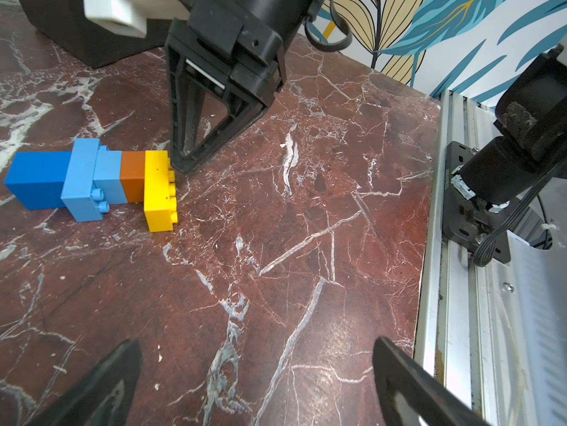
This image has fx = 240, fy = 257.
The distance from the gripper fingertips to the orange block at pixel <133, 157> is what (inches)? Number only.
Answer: 7.3
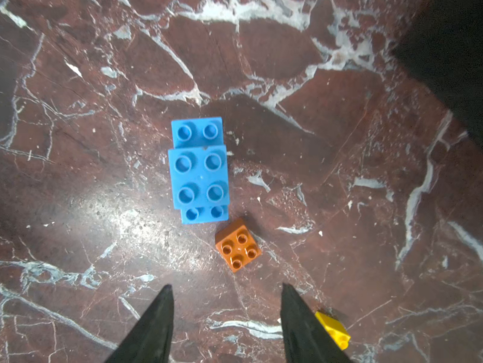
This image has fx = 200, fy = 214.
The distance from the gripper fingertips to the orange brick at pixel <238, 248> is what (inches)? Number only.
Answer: 3.6
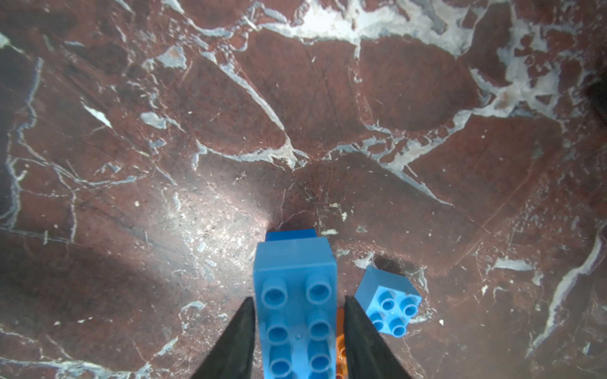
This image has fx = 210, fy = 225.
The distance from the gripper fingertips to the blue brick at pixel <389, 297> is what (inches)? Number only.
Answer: 2.7
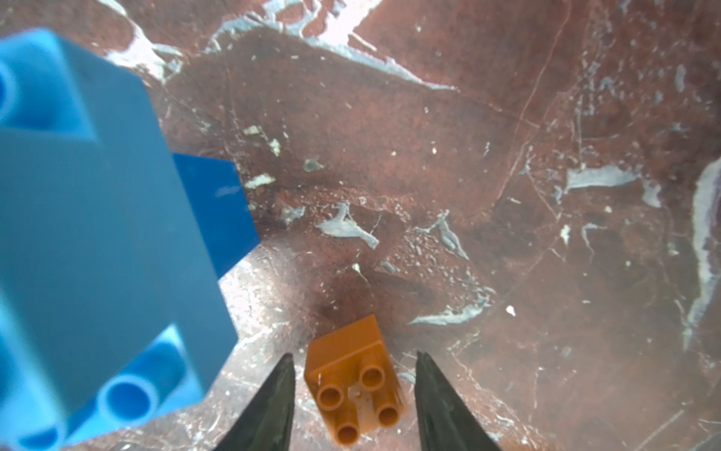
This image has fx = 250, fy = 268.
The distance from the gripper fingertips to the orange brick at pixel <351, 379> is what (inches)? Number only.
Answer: 0.2
